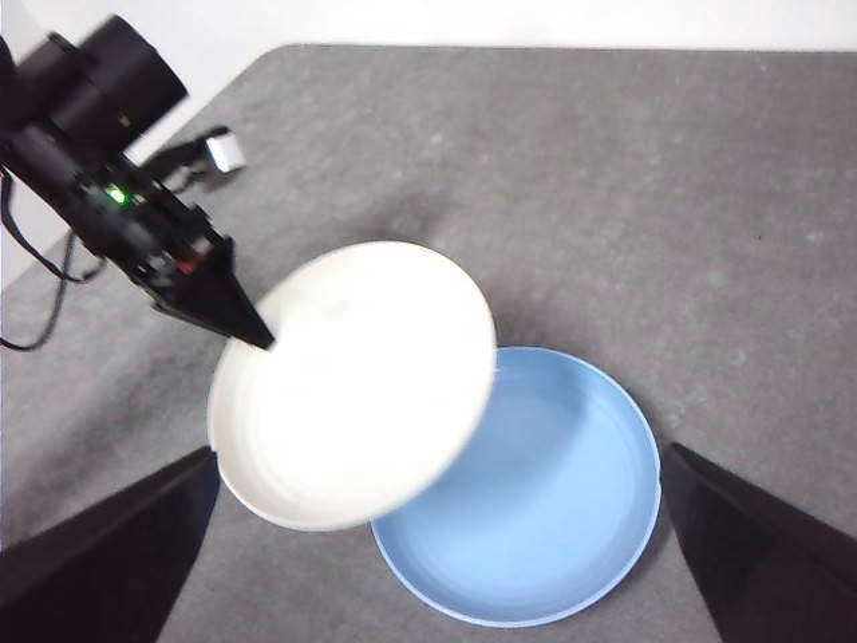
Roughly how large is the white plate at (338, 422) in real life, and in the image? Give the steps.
True size ≈ 19.7 cm
Edges: (253, 511), (452, 262)
Size in the image = sqrt((452 - 253)^2 + (511 - 262)^2) = 319 px
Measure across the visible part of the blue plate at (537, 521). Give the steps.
True size ≈ 18.7 cm
Edges: (450, 615), (618, 386)
Size in the image = sqrt((618 - 450)^2 + (615 - 386)^2) = 284 px
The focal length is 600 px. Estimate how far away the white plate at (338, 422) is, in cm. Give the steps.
Depth = focal length * true size / size in the image = 600 * 19.7 / 319 = 37.1 cm
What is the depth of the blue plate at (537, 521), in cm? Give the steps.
Depth = focal length * true size / size in the image = 600 * 18.7 / 284 = 39.5 cm
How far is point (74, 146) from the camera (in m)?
0.345
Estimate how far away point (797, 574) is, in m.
0.082
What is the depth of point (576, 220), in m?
0.579
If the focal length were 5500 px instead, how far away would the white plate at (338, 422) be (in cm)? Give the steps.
Depth = focal length * true size / size in the image = 5500 * 19.7 / 319 = 339.7 cm
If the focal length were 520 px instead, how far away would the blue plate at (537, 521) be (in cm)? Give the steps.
Depth = focal length * true size / size in the image = 520 * 18.7 / 284 = 34.2 cm
